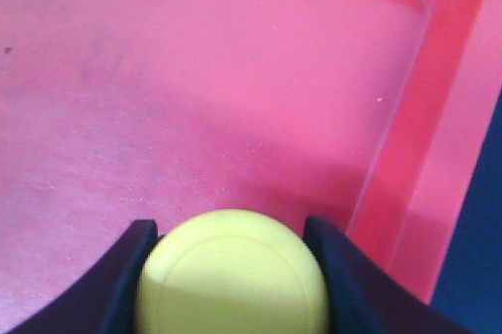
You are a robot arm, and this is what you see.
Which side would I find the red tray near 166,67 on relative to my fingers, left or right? Left.
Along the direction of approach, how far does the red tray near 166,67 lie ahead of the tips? 4.0 in from the fingertips.
